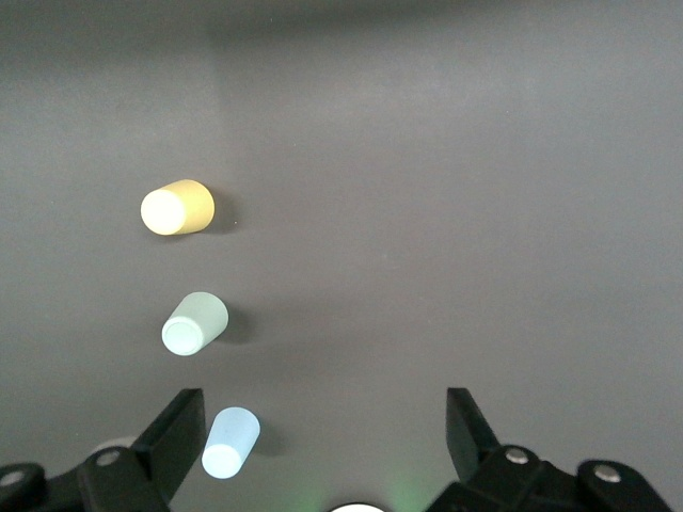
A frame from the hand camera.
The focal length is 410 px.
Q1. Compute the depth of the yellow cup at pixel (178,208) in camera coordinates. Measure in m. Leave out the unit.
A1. 0.510

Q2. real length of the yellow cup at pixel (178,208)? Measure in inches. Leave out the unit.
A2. 4.0

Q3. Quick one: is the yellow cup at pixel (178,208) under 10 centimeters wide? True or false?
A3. True.

